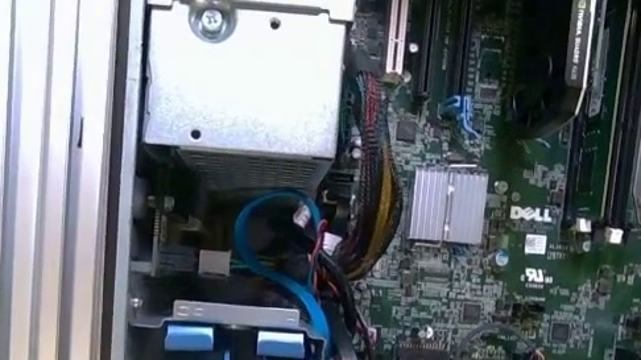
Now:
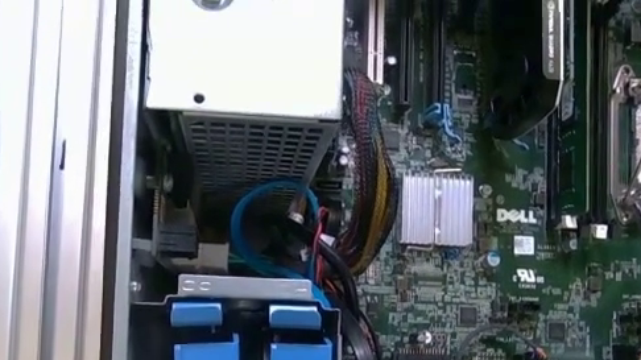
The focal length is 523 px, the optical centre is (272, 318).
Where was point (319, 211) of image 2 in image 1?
[320, 225]
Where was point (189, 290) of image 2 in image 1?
[183, 315]
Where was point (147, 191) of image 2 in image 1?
[148, 211]
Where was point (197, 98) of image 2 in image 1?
[194, 133]
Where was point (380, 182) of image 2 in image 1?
[384, 193]
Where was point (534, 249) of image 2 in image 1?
[546, 249]
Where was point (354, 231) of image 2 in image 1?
[356, 238]
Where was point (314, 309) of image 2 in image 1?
[300, 337]
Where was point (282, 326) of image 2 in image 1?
[268, 354]
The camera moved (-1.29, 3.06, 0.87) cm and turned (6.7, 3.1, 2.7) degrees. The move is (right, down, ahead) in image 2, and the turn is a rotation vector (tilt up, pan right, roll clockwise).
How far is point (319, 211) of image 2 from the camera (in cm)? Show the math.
In image 1: (320, 225)
Lens distortion: small
Corrected for the turn = (320, 225) rotated by (-6.7, -3.1, -2.7) degrees = (288, 286)
Parallax in y = 286 - 211 = 75 px
Pixels from centre = 286 - 318 = -32 px
Depth = (focal length * move down - pixels from centre * move ahead) / parallax = (523 * 3.06 - (-32) * 0.87) / 75 = (1600.38 - (-27.84)) / 75 = 1628.22 / 75 = 21.7 cm
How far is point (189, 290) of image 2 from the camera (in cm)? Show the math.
In image 1: (183, 315)
Lens distortion: small
Corrected for the turn = (183, 315) rotated by (-6.7, -3.1, -2.7) degrees = (154, 382)
Parallax in y = 382 - 290 = 92 px
Pixels from centre = 382 - 318 = 64 px
Depth = (focal length * move down - pixels from centre * move ahead) / parallax = (523 * 3.06 - 64 * 0.87) / 92 = (1600.38 - 55.68) / 92 = 1544.7 / 92 = 16.8 cm
